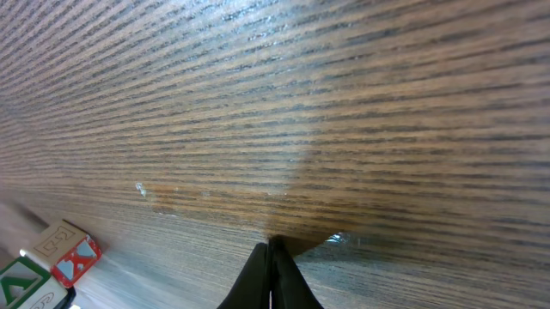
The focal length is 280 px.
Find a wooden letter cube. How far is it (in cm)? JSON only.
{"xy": [65, 251], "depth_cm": 18.6}
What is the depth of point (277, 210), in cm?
8.4
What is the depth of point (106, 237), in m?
0.185
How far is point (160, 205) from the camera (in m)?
0.117
